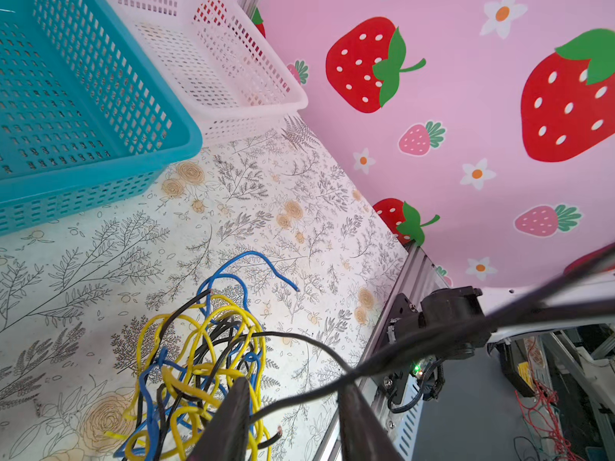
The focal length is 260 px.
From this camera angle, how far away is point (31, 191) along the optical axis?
0.534ft

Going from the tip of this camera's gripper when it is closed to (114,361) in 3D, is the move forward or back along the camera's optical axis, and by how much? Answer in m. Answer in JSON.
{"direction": "forward", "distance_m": 0.131}

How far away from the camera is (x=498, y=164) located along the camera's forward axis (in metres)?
0.553

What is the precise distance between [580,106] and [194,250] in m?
0.660

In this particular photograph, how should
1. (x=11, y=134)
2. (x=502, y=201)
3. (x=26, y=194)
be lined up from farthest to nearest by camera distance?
(x=502, y=201)
(x=11, y=134)
(x=26, y=194)

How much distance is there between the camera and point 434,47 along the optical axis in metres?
0.535

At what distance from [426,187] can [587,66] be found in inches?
11.56

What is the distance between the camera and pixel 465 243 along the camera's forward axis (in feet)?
2.117

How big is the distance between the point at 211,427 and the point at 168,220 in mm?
301

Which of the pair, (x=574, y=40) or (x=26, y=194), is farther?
(x=574, y=40)

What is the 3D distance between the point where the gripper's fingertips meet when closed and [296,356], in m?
0.263

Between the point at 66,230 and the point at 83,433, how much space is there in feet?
0.575

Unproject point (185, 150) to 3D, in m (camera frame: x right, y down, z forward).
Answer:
(-0.122, -0.074, 0.255)

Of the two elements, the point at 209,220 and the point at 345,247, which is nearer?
the point at 209,220

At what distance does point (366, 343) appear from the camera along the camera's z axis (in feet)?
1.377

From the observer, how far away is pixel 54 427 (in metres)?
0.183

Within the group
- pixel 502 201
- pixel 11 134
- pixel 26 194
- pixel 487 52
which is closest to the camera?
pixel 26 194

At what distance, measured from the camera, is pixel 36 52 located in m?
0.320

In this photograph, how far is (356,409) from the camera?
7.3cm

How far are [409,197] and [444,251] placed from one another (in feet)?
0.519

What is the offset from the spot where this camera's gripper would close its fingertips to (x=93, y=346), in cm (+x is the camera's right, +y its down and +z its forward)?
(-18.8, 4.3, 12.8)

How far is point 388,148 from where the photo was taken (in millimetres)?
650

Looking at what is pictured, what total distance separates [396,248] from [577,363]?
922 mm

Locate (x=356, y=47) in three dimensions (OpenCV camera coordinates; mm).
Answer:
(108, -384, 605)

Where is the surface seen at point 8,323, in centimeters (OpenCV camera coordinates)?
(-24.4, 7.1, 19.5)

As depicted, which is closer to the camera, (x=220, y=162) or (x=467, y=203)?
(x=220, y=162)

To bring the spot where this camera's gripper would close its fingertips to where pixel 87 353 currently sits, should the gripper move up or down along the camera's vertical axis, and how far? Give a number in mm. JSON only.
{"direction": "down", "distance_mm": 47}
